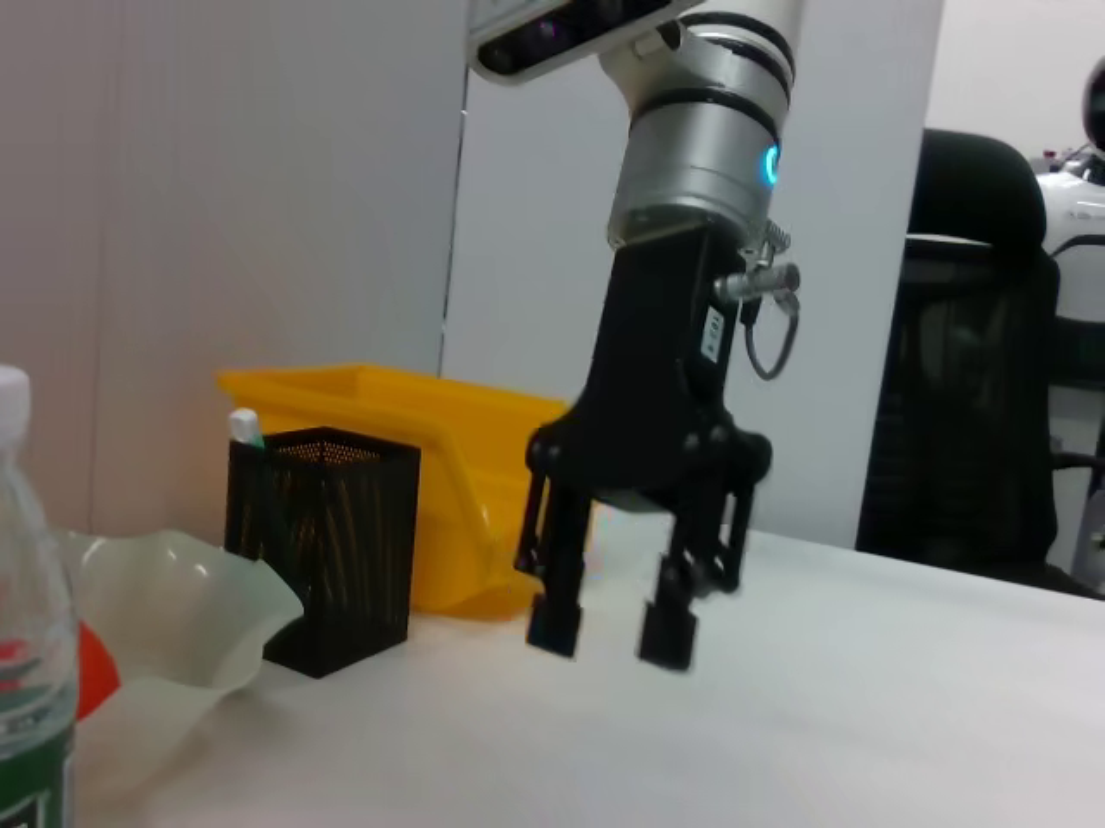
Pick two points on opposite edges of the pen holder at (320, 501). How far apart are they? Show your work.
Real size ≈ 9.6 cm
Edges: (226, 547), (412, 558)
Size in the image = √((412 - 226)² + (558 - 547)²) = 186 px
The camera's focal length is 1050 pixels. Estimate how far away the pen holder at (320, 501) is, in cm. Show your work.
Distance from the camera = focal length × real size / size in the image = 1050 × 9.6 / 186 = 54.2 cm
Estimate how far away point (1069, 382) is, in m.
2.283
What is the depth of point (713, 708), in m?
0.532
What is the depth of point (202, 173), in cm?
69.0
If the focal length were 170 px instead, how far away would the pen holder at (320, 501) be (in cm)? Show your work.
Distance from the camera = focal length × real size / size in the image = 170 × 9.6 / 186 = 8.8 cm
